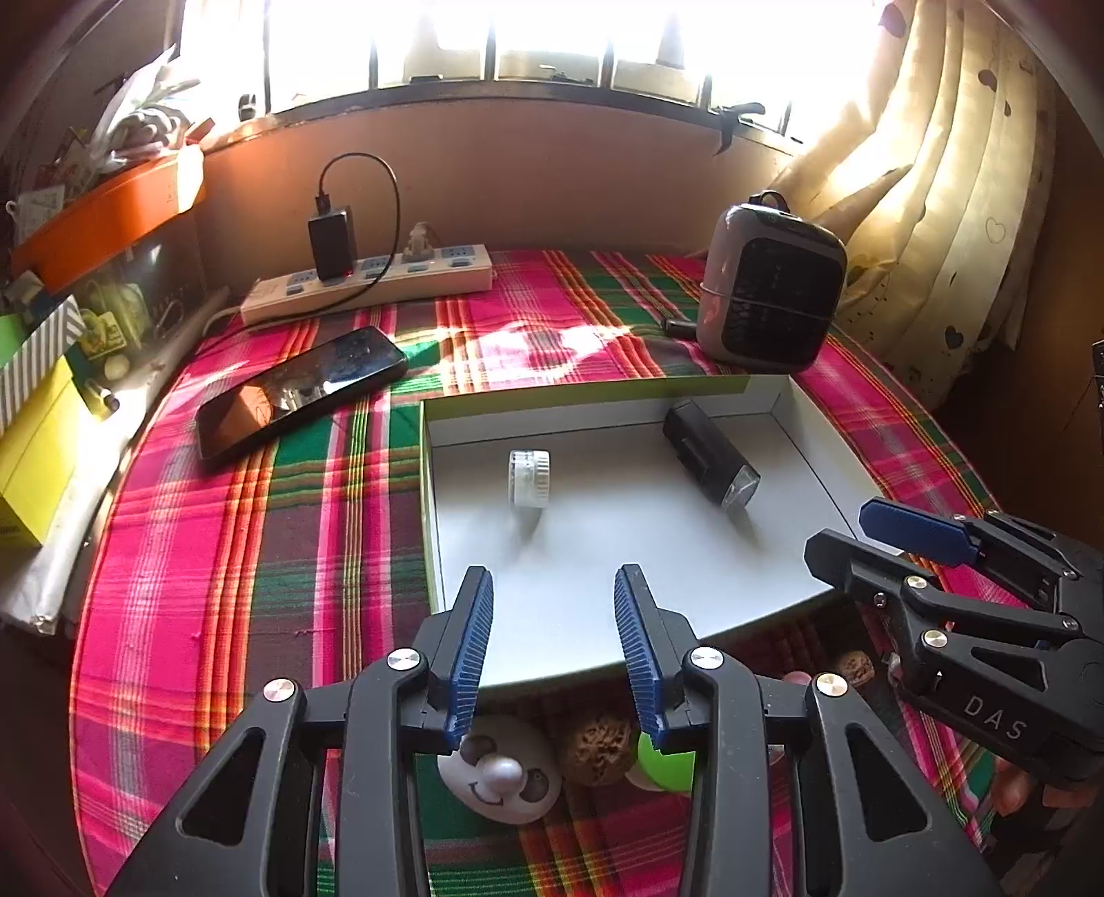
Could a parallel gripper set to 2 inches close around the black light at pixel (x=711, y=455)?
yep
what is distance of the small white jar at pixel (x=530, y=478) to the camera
approx. 7.6 inches
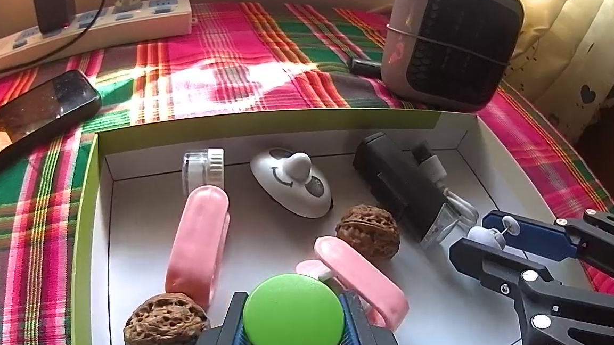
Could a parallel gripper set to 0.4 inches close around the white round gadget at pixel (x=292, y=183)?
nope
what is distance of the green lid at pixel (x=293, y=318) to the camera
approx. 3.9 inches
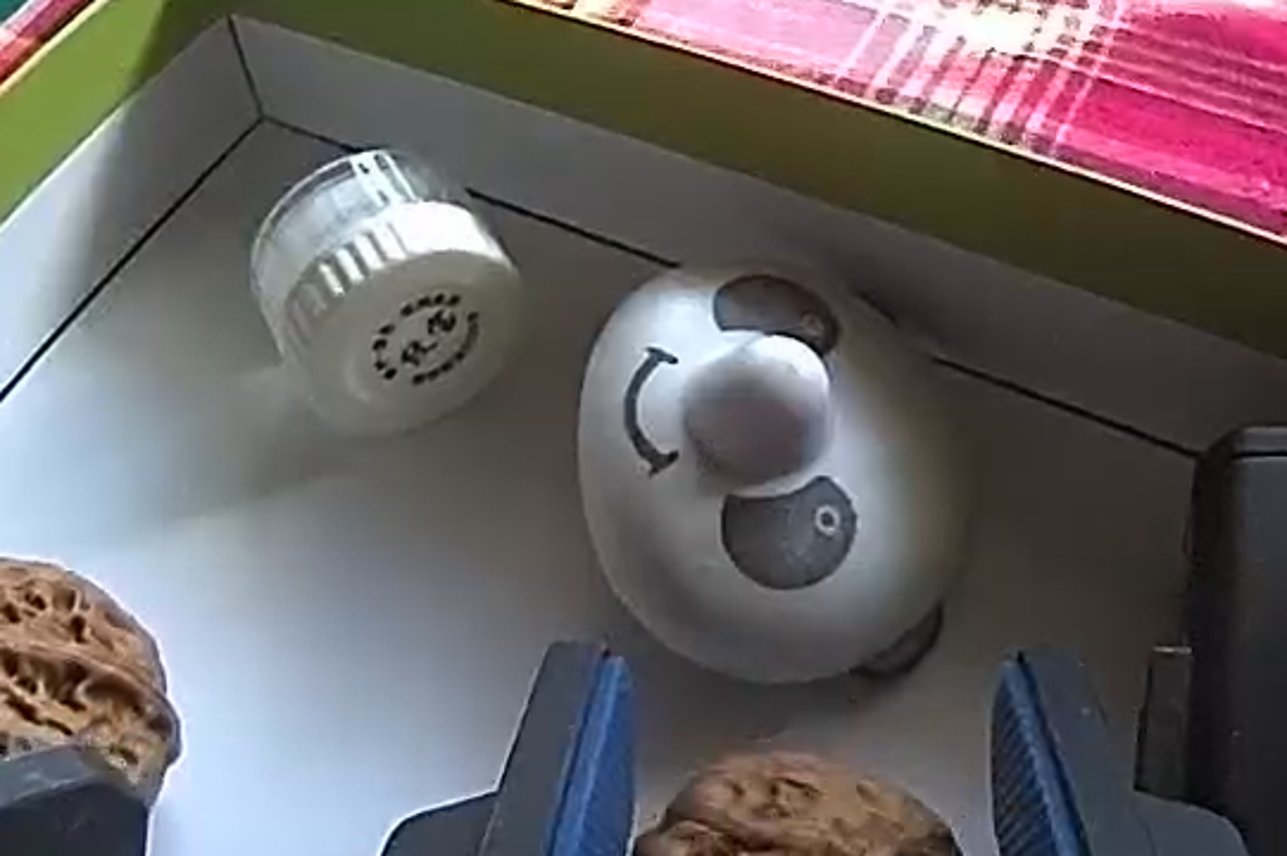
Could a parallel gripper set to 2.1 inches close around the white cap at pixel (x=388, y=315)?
yep
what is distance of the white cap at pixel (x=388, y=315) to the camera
approx. 5.8 inches
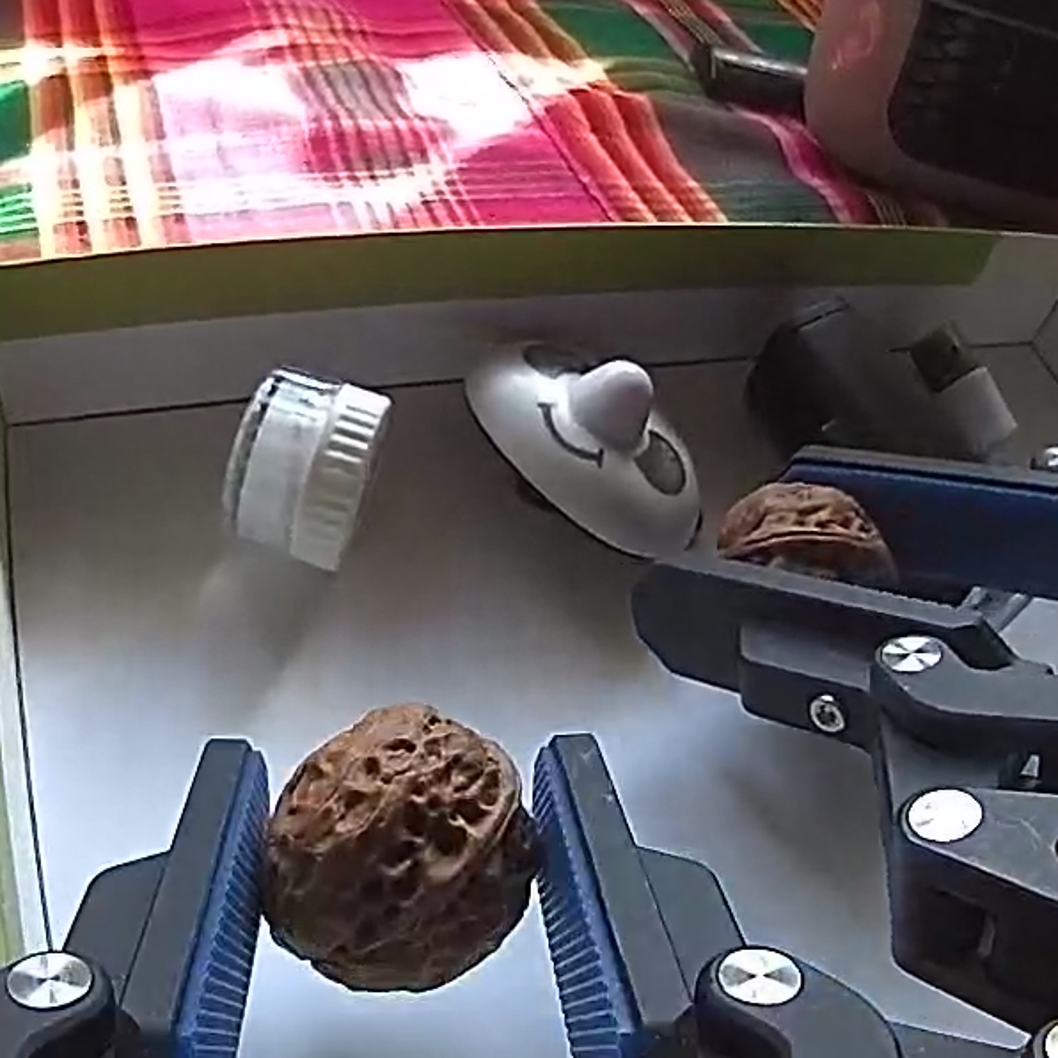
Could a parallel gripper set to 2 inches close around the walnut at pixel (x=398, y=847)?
yep
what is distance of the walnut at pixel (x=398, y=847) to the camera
approx. 4.1 inches
